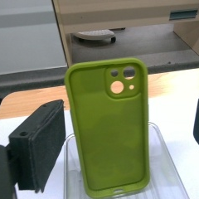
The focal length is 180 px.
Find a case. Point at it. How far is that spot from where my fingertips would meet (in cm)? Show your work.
Where the fingertips would meet: at (126, 111), depth ≈ 11.4 cm
Case: at (111, 128), depth ≈ 18.9 cm
Ahead = object depth - fingertip depth = 18.9 - 11.4 = 7.5 cm
Right of the fingertips ≈ -1.0 cm
Down from the fingertips ≈ 2.4 cm
Straight-line distance = √(ahead² + right² + down²) = √(7.5² + (-1.0)² + 2.4²) = 7.9 cm
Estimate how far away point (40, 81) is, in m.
1.44
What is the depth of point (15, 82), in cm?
143.9
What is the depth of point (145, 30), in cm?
204.6
